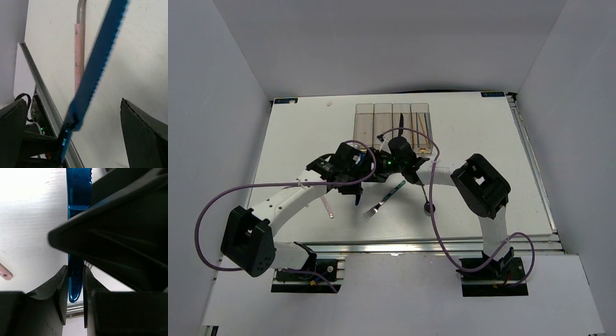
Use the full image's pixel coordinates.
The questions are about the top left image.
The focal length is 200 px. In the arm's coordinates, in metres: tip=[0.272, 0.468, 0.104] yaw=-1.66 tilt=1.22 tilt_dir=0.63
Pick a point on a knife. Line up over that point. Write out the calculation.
Knife: at (103, 52)
Spot straight below the gripper: (155, 94)
Error right in the picture ≈ 0.039 m (as if seen from straight overhead; perspective puts the point's pixel left of the landing spot)
Error up in the picture ≈ 0.037 m
Picture right, in the arm's axes = (cos(yaw), sin(yaw)) = (cos(-1.66), sin(-1.66)) = (-0.089, -0.996)
Picture up, in the arm's axes = (-sin(yaw), cos(yaw)) = (0.996, -0.089)
Move = error right · picture right + error up · picture up = 0.039 · (-0.089, -0.996) + 0.037 · (0.996, -0.089) = (0.033, -0.042) m
Target = tip + move = (0.272, 0.468) + (0.033, -0.042) = (0.305, 0.426) m
Length of the move = √(0.033² + (-0.042)²) = 0.053 m
Lined up to begin with (within 0.02 m)? 0.053 ≥ 0.02, so no
